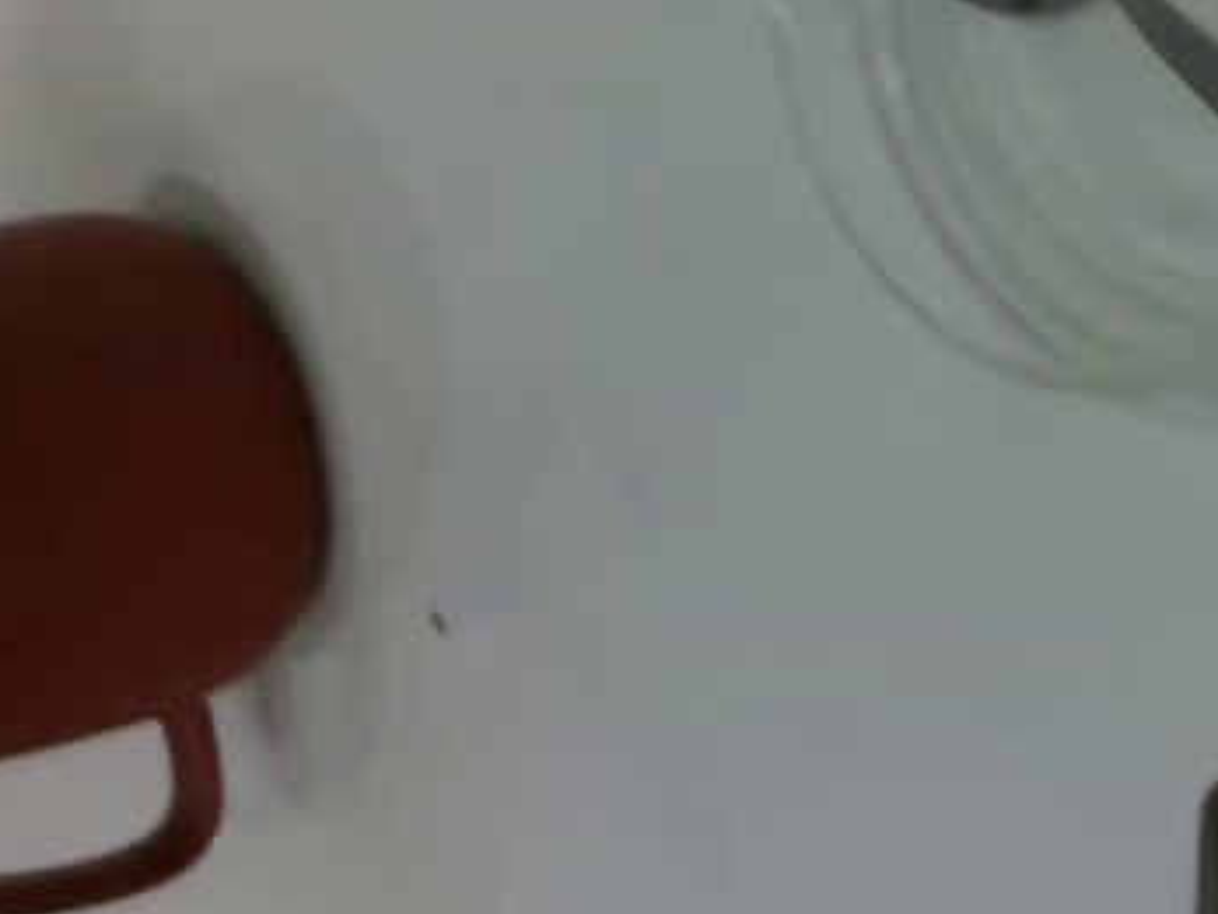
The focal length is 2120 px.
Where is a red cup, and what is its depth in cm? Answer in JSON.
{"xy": [50, 474], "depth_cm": 34.2}
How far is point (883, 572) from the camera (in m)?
0.269
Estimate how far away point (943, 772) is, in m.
0.270
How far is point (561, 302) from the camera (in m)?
0.310
